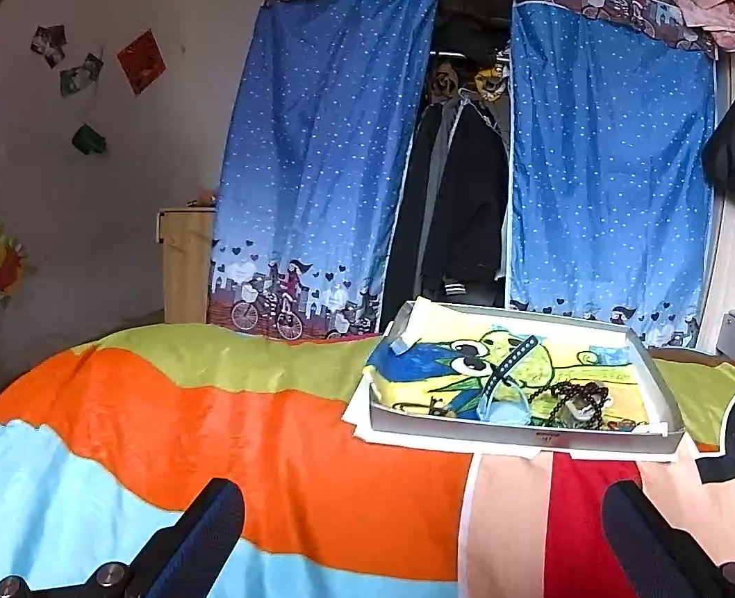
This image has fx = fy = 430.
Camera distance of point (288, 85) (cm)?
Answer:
130.5 cm
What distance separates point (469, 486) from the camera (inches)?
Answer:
14.8 in
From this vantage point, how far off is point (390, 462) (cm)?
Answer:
40.5 cm
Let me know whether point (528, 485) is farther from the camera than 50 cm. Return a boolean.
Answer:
false
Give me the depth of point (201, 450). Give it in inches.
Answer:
17.4 in
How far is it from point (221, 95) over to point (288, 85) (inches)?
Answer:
60.2 in
